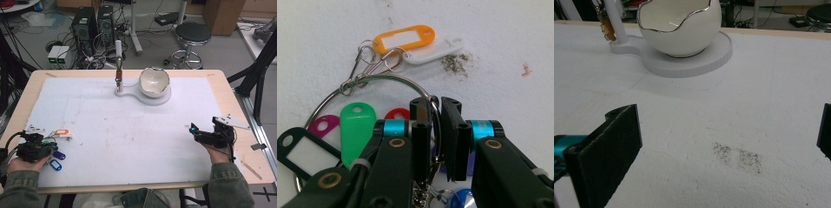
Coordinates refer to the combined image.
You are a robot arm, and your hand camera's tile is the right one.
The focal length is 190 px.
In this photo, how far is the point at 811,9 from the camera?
38.15 inches

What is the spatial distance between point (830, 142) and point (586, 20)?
1.583m

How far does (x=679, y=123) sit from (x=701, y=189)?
0.279ft

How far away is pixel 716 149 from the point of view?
19.6 cm

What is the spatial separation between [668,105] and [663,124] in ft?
0.111

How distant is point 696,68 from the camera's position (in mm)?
295

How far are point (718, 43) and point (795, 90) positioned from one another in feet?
0.532

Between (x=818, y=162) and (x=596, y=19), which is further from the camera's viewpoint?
(x=596, y=19)

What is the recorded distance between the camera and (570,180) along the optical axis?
197 mm

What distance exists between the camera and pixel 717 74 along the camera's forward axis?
0.297 meters

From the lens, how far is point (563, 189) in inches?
7.48

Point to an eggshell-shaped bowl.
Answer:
[676,26]

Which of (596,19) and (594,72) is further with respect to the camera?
(596,19)

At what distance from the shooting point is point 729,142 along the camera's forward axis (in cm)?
20.0

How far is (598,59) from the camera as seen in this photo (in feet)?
1.270

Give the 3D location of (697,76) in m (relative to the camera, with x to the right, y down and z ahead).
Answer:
(0.010, -0.043, 0.298)

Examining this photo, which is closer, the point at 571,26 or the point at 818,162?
the point at 818,162

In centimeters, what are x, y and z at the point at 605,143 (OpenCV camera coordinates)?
(-3.0, 1.4, 6.7)
